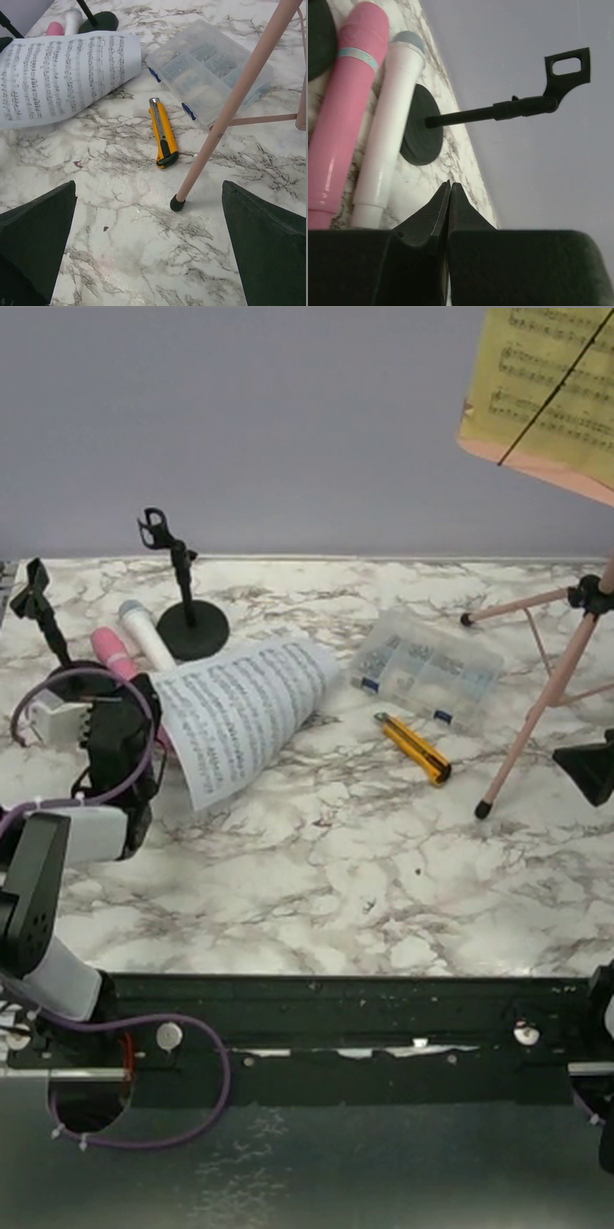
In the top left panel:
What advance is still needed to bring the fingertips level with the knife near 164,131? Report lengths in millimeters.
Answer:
I'd say 226 mm.
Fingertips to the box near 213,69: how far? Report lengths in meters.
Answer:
Around 0.327 m to the box near 213,69.
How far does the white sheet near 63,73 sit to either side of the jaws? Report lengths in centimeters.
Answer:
Approximately 17.6 cm to the left.
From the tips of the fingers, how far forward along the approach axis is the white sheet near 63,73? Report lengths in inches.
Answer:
Roughly 13.9 in.
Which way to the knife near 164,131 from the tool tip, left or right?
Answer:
For the knife near 164,131, it's right.
